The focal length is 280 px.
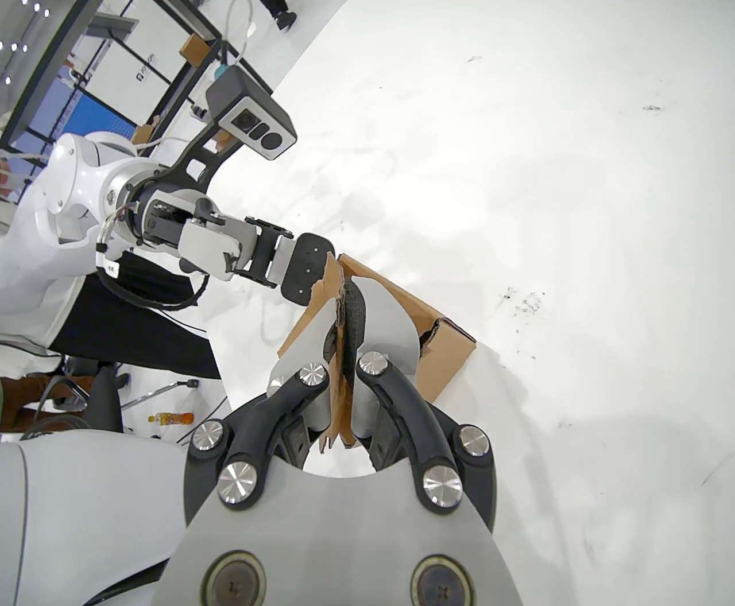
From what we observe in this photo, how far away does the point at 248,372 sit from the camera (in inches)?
12.80

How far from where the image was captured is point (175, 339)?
0.879 meters

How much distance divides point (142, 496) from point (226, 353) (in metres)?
0.178

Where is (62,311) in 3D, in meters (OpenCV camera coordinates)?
(-0.666, 0.024, 0.637)

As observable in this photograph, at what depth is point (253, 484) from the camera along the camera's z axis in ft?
0.188

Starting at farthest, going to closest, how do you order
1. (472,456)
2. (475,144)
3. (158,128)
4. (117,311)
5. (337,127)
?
(158,128), (117,311), (337,127), (475,144), (472,456)

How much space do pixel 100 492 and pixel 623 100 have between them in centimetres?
57.8

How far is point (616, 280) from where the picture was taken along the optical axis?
0.153 metres

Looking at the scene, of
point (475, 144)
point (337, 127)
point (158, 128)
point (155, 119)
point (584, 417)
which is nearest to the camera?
point (584, 417)

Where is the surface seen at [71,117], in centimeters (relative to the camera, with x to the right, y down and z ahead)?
(-304.7, -205.9, 287.3)

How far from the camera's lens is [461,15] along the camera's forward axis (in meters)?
0.291

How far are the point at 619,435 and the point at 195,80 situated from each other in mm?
1473

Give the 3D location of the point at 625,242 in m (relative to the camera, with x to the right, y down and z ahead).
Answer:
(0.171, -0.036, 0.155)

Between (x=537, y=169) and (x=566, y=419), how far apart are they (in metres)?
0.175

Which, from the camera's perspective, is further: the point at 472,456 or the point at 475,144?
the point at 475,144

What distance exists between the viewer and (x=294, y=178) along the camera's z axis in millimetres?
385

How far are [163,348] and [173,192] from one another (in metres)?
0.824

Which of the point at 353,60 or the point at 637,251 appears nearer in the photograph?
the point at 637,251

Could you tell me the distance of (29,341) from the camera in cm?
61.7

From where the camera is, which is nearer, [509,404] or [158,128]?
[509,404]

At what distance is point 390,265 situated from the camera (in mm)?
249

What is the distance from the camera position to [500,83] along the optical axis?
23.9cm

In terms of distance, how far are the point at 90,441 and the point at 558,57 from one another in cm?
60.8
